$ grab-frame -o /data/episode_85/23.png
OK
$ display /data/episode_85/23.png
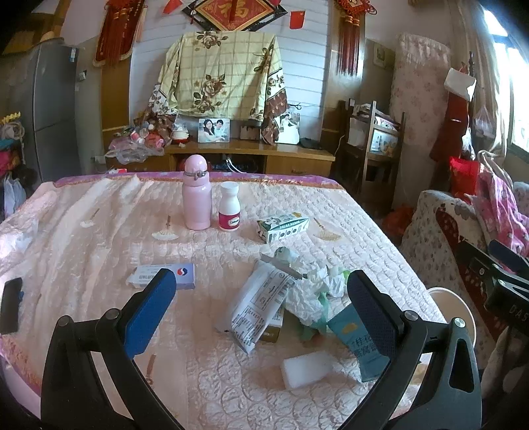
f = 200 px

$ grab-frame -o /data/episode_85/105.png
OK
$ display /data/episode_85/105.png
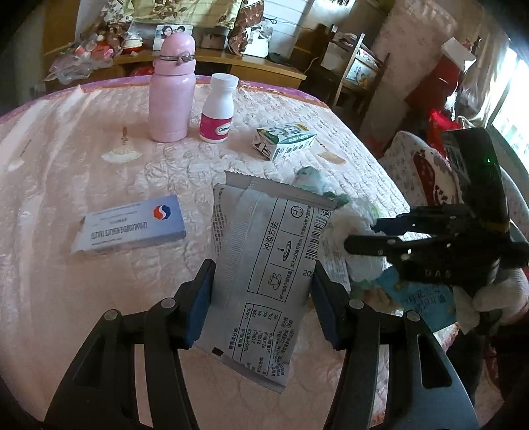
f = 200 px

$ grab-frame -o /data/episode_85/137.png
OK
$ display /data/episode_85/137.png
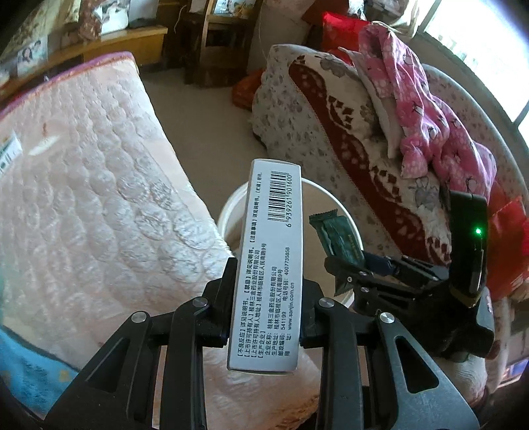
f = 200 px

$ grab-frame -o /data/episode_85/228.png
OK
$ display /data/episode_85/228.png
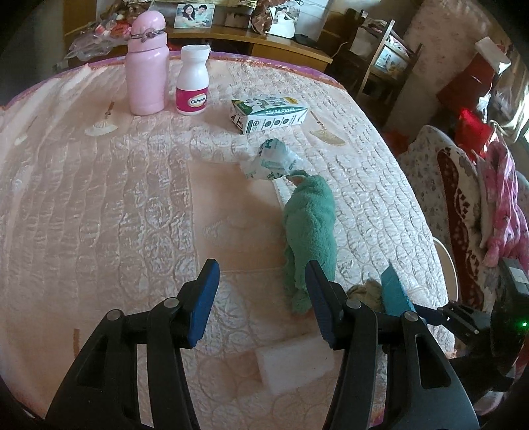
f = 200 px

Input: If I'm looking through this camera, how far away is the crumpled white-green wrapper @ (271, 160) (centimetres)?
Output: 19.7
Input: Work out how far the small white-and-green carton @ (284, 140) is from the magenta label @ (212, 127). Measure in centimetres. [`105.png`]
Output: 11.1
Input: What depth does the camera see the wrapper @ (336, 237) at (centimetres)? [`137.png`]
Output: 19.9
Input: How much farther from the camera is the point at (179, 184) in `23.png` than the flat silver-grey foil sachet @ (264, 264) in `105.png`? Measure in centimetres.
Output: 57.6
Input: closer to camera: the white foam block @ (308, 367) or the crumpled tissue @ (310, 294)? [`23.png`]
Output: white foam block
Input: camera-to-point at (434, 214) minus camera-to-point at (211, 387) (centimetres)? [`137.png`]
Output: 31.6
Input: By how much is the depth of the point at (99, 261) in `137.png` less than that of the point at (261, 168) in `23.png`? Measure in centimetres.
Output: 143.8
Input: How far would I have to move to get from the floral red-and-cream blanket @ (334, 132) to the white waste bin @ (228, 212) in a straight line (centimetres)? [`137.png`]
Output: 43.3
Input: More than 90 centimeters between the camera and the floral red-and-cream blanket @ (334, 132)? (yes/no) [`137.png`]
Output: no
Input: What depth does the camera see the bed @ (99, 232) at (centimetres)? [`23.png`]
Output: 39.4
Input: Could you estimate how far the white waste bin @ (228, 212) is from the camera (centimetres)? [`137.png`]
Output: 30.0
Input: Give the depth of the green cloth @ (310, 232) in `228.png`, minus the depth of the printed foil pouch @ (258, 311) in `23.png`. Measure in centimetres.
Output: -6.8
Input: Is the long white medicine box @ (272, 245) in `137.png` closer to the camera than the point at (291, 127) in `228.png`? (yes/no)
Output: yes
